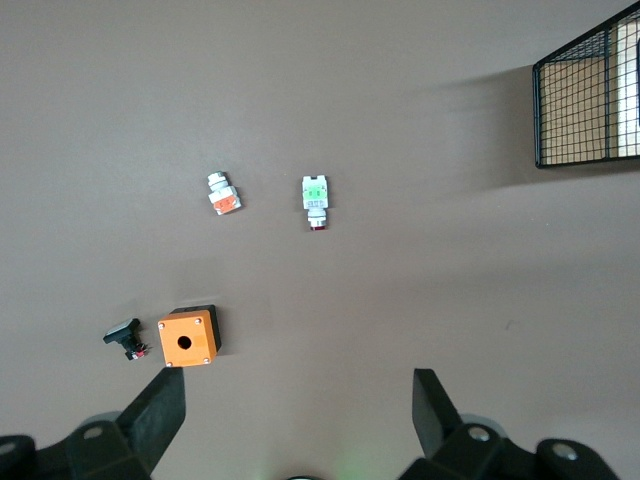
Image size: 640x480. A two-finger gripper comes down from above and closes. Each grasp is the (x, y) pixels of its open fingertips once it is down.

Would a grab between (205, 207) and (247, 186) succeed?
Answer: Yes

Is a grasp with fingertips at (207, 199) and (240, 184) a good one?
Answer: Yes

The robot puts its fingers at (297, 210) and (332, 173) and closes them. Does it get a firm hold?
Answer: Yes

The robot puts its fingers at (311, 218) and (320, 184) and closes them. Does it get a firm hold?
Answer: No

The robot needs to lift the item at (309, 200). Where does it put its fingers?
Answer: [[299, 202], [333, 200]]

